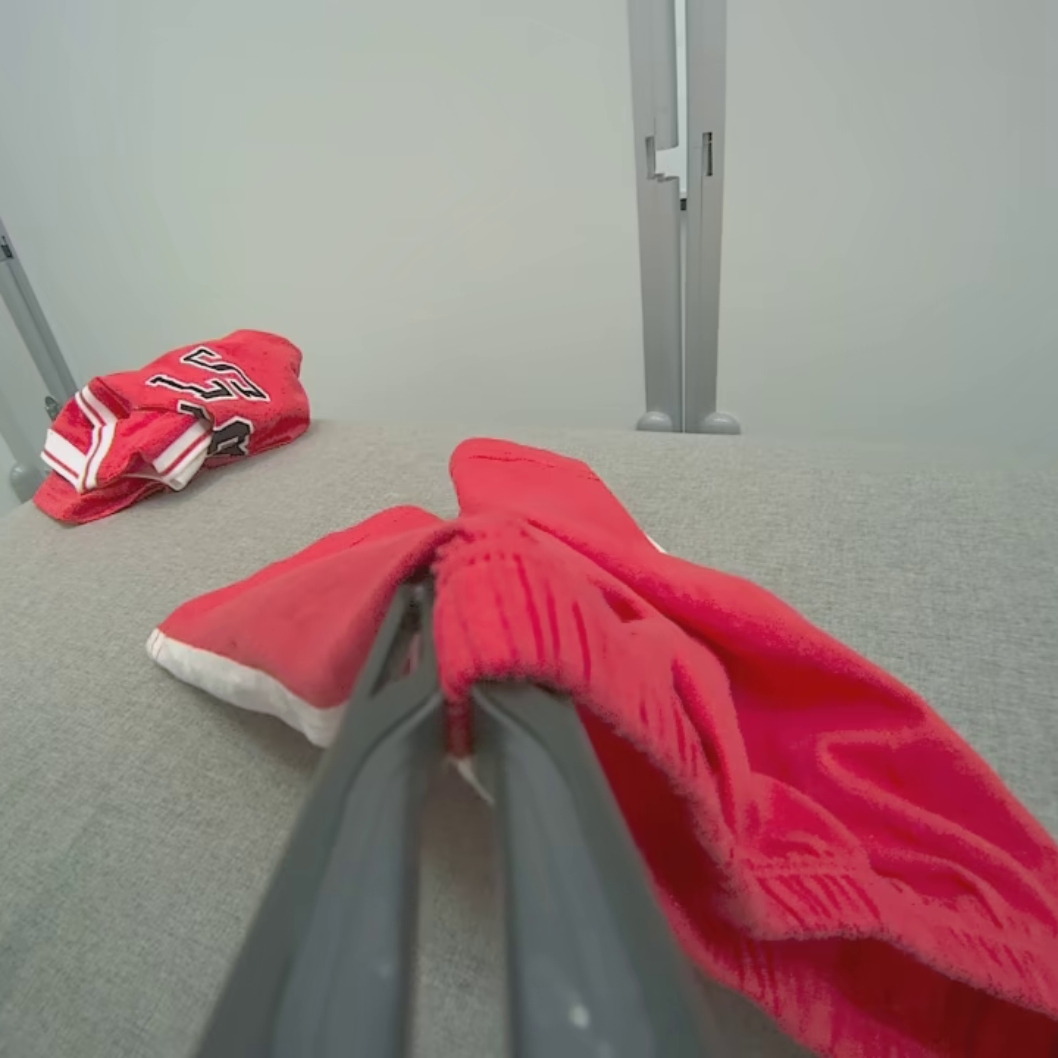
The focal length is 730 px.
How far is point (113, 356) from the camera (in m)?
1.154
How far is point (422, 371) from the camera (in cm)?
88.9
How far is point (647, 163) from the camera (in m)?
0.650
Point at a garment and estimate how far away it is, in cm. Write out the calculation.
Location: (175, 416)
Endpoints: (46, 466), (298, 376)
Size in the image = √((298 - 46)² + (466 - 376)²) = 268 px
True size ≈ 20.1 cm
Distance from the camera = focal length · true size / size in the image = 730 · 20.1 / 268 = 54.8 cm
